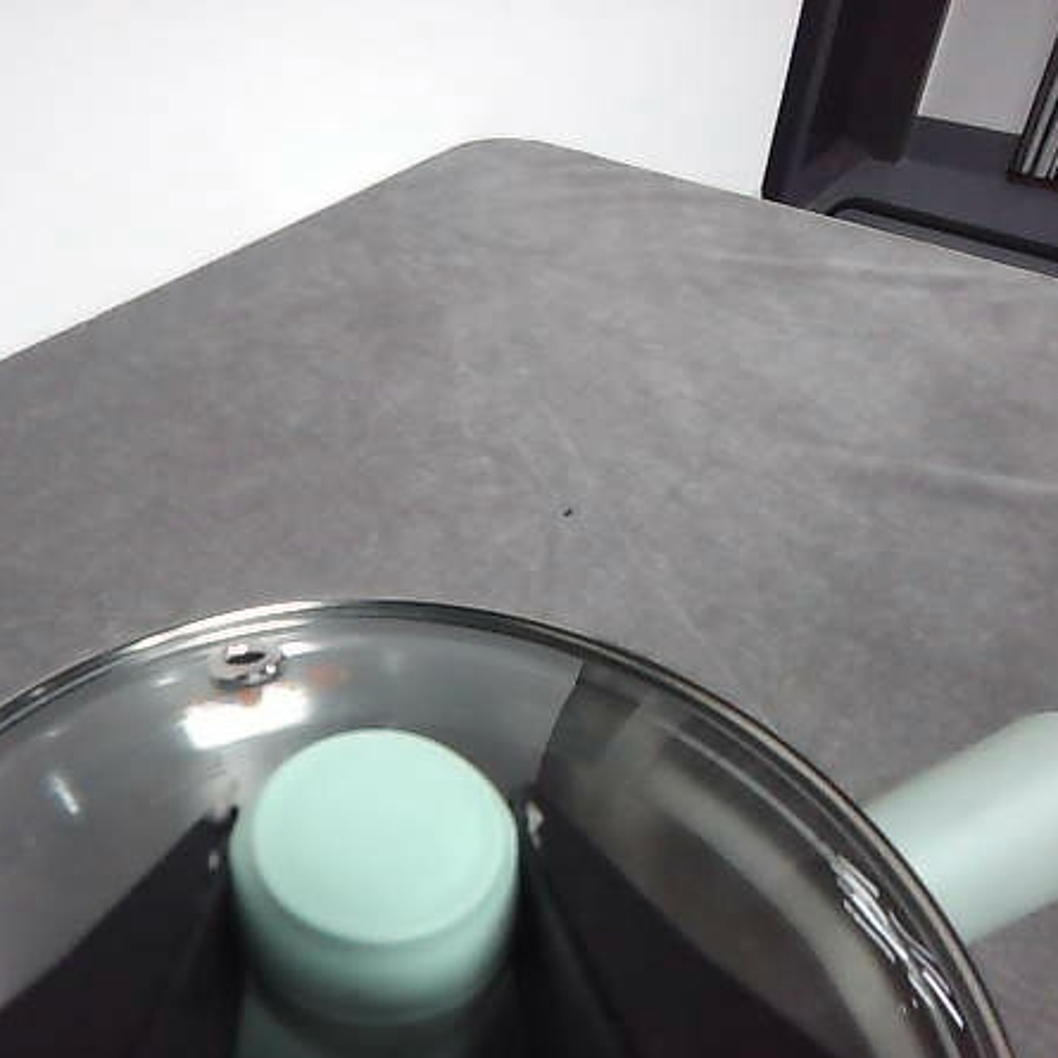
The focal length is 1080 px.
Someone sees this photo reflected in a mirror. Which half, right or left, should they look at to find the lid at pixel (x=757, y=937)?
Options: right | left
left
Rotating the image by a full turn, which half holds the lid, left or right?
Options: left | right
right
